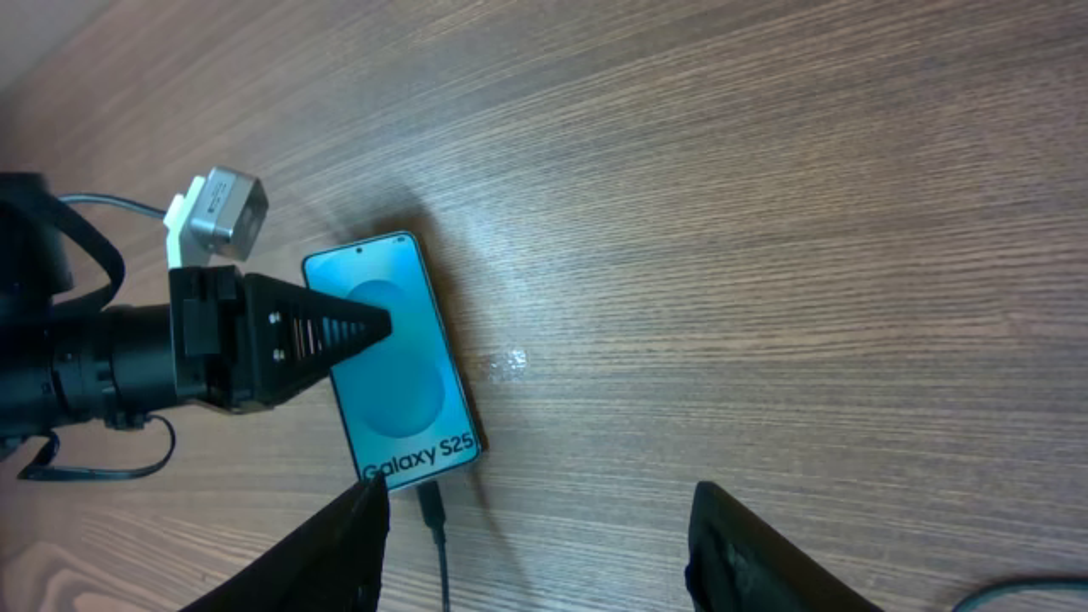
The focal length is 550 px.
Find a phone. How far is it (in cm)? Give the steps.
Pixel: (410, 427)
Opposite edges: (352, 243), (425, 479)
Apparent size = sqrt((425 - 352)**2 + (479 - 243)**2) = 247 px
Physical size ~ 14.2 cm
Depth = focal length * physical size / apparent size = 550 * 14.2 / 247 = 31.6 cm
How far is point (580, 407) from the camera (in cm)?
29.1
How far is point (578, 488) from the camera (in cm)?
29.2
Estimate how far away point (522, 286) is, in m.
0.31
